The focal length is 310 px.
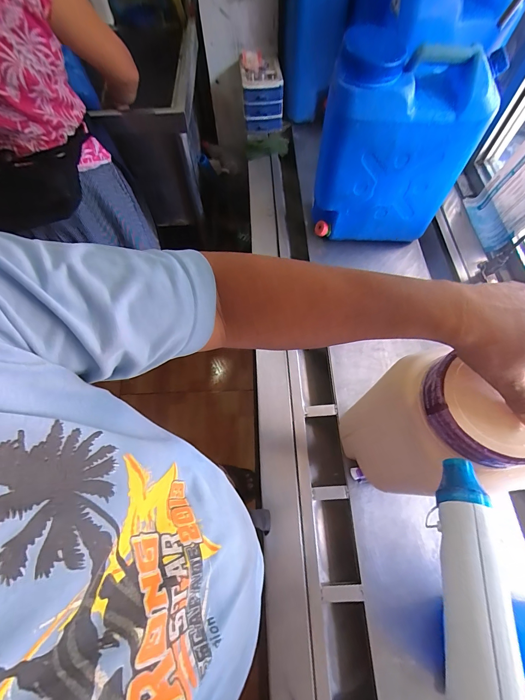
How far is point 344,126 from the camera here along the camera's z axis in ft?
2.076

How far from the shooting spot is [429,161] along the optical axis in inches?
27.60

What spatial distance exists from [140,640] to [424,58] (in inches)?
38.28

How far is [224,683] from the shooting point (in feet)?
0.872

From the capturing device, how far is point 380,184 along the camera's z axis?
75.1 centimetres

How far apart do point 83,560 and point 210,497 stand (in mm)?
175

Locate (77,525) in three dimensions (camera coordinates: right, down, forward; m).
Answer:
(-0.106, 0.100, 0.179)

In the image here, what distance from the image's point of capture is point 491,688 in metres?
0.199

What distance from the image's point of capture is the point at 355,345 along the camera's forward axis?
31.34 inches

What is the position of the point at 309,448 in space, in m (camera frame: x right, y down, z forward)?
(0.109, 0.229, 0.733)

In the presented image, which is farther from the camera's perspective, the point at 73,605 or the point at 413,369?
the point at 413,369

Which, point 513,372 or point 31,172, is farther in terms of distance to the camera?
point 31,172

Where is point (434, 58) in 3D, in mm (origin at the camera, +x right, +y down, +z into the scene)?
(351, -594, 640)

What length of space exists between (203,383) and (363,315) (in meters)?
1.326

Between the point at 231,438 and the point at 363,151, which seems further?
the point at 231,438

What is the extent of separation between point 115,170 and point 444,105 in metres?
0.815

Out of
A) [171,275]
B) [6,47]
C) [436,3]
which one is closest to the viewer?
[171,275]

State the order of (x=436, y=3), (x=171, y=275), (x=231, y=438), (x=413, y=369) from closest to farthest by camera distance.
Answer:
1. (x=171, y=275)
2. (x=413, y=369)
3. (x=436, y=3)
4. (x=231, y=438)

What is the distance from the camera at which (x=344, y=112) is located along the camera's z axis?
621mm

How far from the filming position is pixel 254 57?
3.599 ft

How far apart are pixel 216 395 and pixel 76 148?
1010 mm

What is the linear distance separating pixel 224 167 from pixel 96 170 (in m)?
0.681

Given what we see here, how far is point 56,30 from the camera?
2.063 ft
